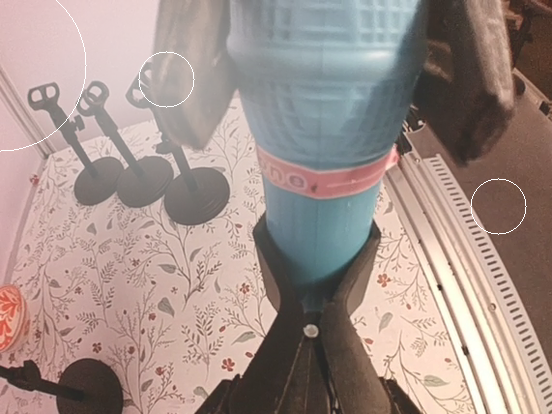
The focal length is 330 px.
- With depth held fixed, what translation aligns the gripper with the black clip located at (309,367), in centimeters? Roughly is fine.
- 0 centimeters right, 2 centimeters up.
